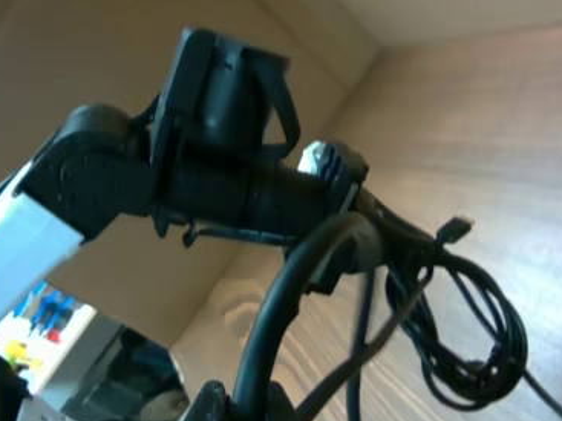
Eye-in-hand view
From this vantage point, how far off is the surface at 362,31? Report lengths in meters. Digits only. 1.059
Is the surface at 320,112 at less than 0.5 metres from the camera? no
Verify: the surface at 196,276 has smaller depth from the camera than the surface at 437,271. no
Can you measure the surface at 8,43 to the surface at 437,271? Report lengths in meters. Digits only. 0.770
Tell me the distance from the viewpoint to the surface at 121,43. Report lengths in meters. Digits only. 0.885
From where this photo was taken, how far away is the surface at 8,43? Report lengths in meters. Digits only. 0.813
